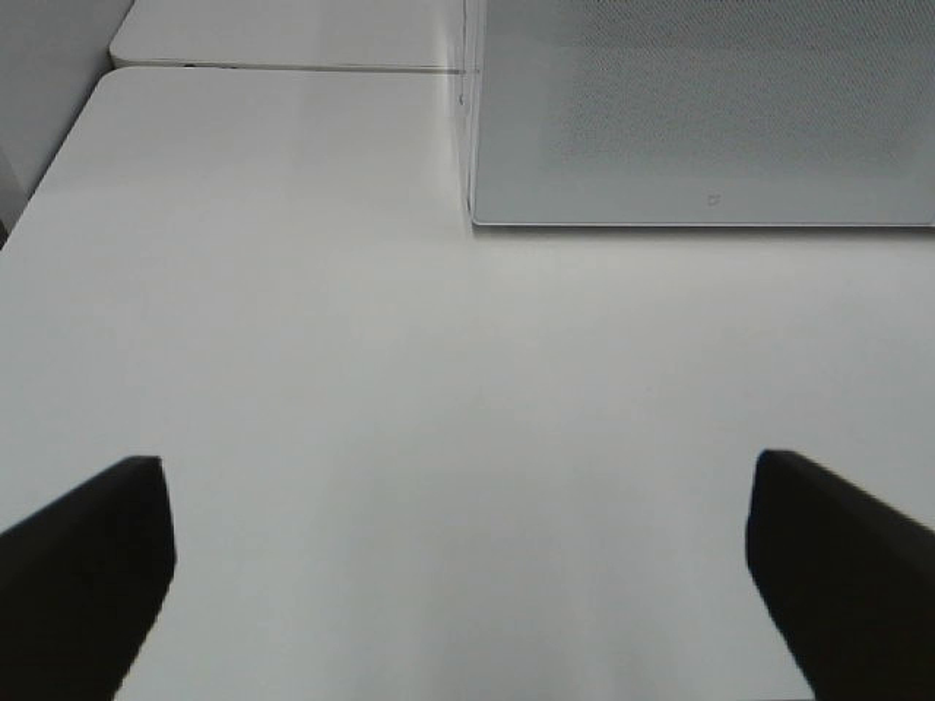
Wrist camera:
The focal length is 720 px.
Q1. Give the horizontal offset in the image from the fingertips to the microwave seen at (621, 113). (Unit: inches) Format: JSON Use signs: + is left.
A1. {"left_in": -3.9}

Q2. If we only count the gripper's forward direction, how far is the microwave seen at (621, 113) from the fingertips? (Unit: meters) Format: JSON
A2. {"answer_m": 0.346}

